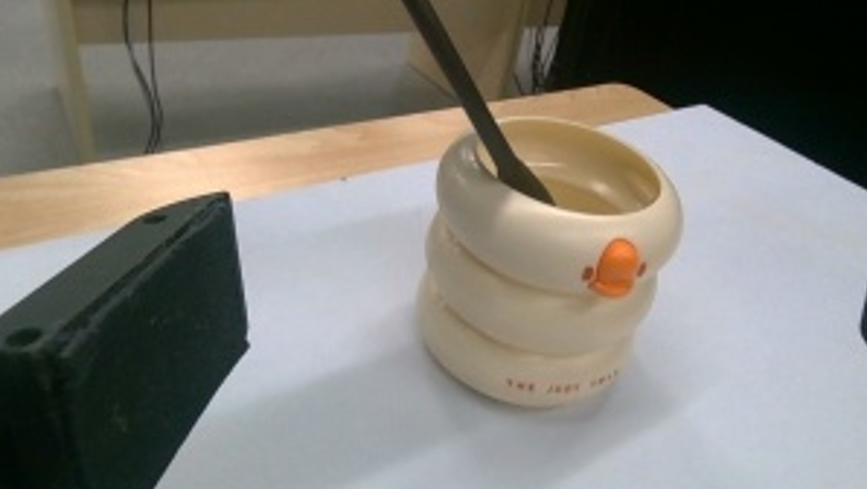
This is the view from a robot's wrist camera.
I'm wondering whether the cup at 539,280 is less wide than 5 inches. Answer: Yes
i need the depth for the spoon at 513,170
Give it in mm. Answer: It's roughly 230 millimeters from the lens.
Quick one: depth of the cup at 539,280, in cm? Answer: Approximately 23.1 centimeters.
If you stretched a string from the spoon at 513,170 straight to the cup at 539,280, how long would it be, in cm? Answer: Roughly 4.2 centimeters in a straight line.
